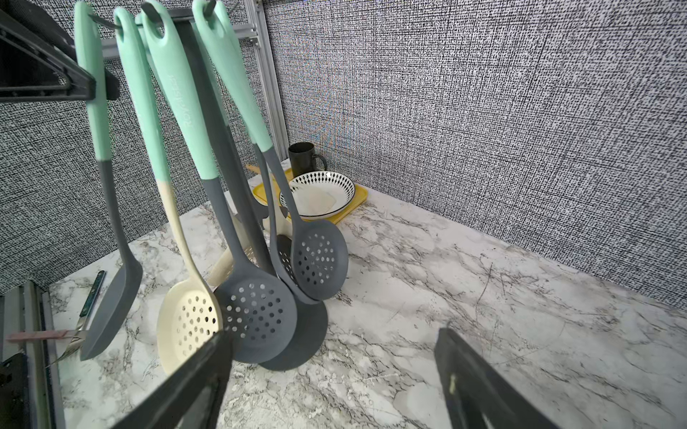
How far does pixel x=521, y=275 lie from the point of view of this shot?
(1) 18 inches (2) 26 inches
1
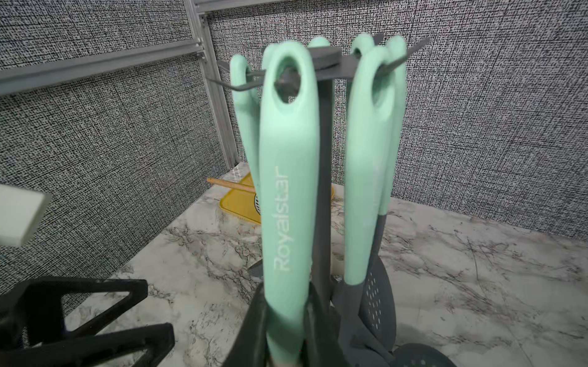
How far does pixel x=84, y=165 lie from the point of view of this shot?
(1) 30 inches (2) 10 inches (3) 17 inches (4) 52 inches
3
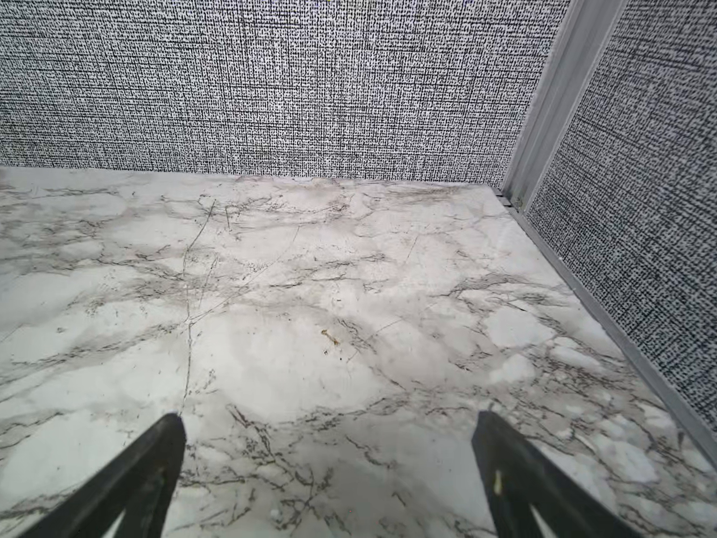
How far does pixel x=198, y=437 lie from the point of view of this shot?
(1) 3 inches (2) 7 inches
2
